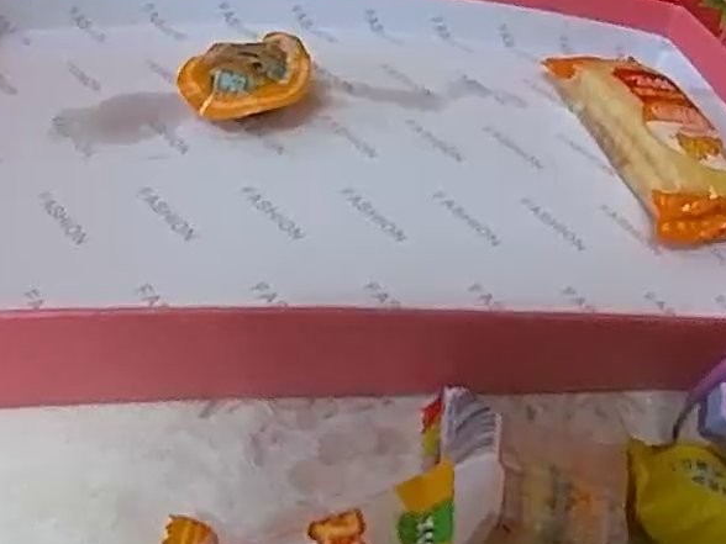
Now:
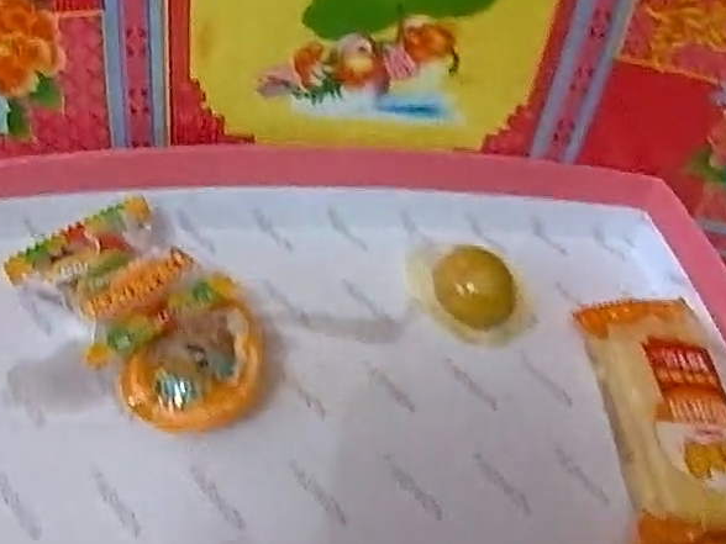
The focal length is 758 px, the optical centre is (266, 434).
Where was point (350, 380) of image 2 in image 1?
[397, 133]
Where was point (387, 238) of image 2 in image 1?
[422, 40]
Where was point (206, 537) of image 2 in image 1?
[262, 242]
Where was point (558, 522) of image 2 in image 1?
[611, 262]
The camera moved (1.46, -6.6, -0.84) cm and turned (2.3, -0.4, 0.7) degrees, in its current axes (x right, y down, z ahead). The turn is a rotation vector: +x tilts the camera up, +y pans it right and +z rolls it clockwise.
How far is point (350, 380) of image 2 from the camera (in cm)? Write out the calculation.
Same point in image 1: (397, 133)
Lens distortion: too large to triangulate
Estimated depth ~ 22.3 cm
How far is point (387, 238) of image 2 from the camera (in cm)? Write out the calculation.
Same point in image 1: (422, 40)
Lens distortion: too large to triangulate
Estimated depth ~ 26.1 cm
